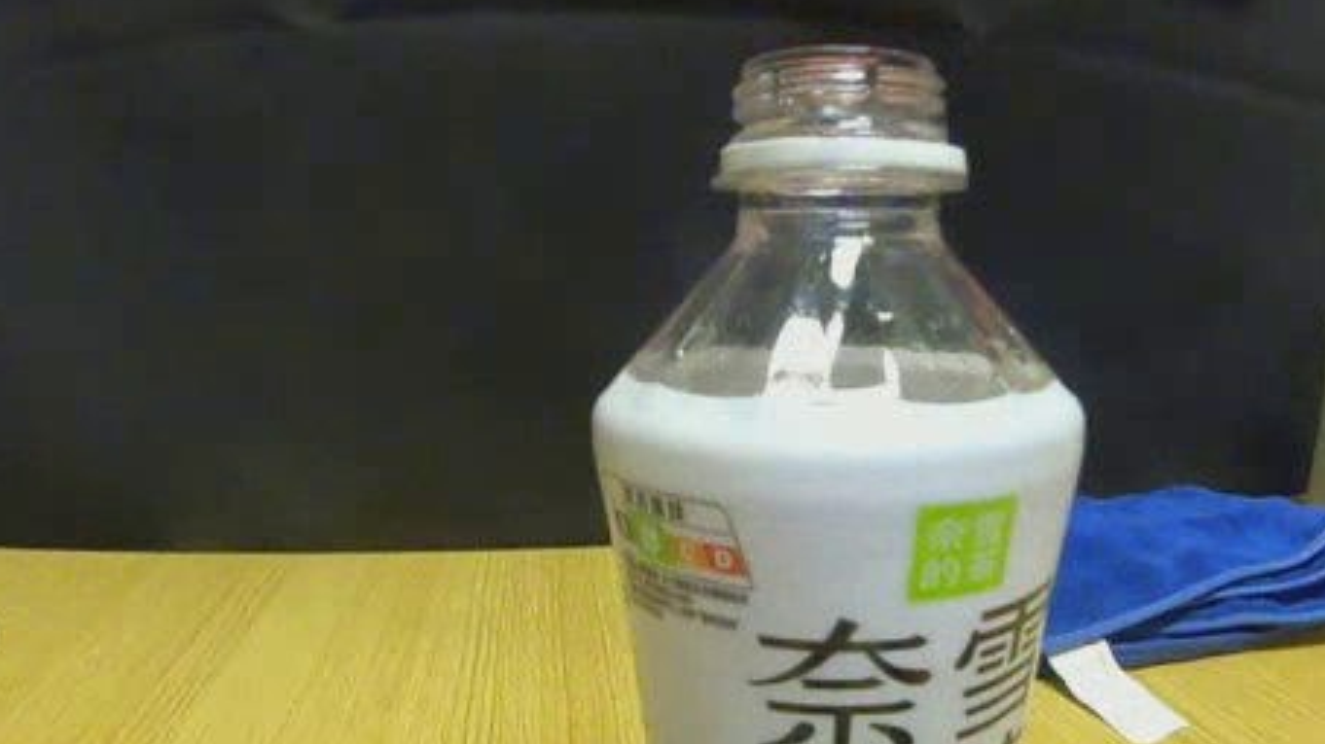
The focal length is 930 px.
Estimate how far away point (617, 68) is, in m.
0.399
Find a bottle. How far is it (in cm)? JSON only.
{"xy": [836, 415], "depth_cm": 9.2}
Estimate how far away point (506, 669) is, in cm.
35.7
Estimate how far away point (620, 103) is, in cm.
40.5
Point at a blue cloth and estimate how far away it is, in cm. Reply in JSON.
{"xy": [1198, 570], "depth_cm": 38.0}
